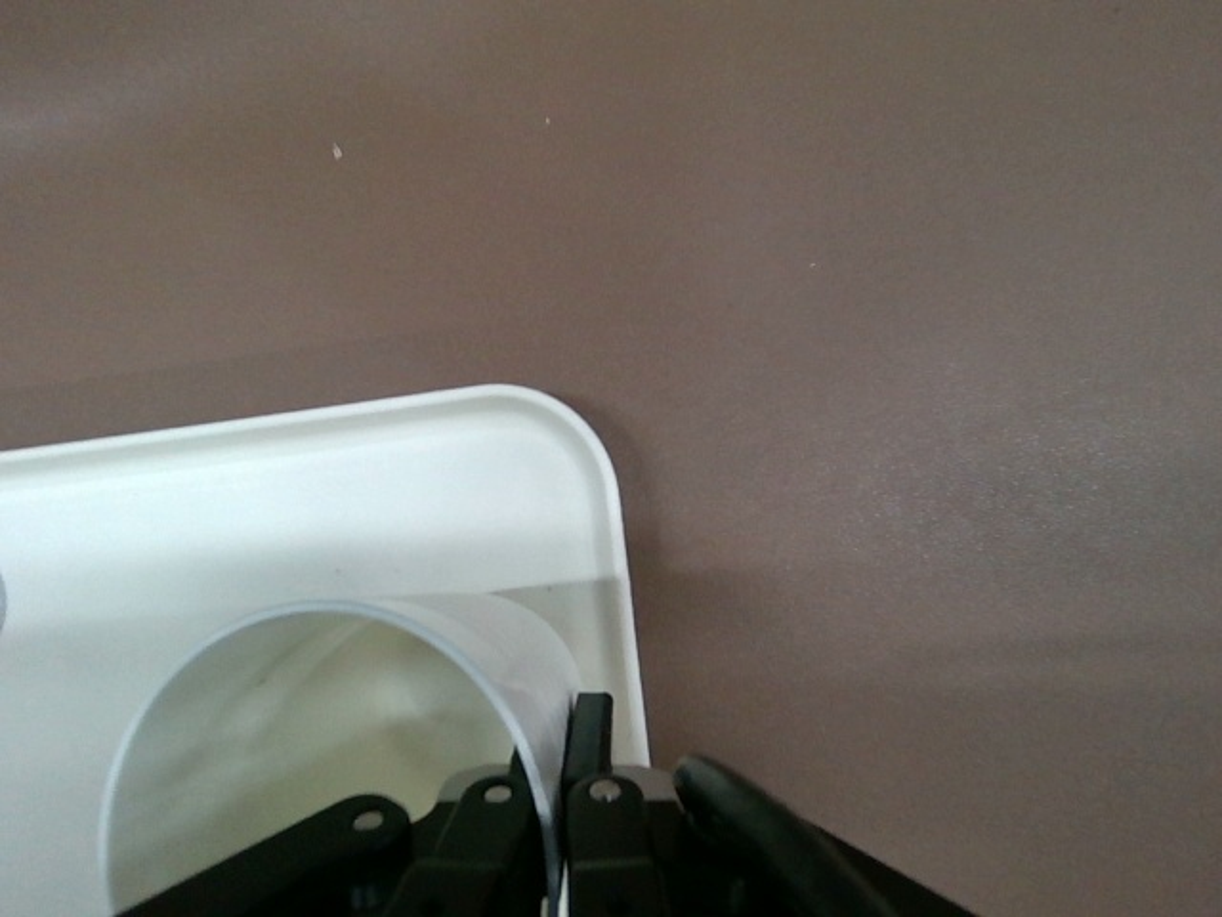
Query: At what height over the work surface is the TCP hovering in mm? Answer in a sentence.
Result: The drop is 36 millimeters.
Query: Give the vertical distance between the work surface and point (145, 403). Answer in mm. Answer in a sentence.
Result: It's 0 millimeters up.
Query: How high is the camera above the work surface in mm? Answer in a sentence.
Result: It's 203 millimeters up.
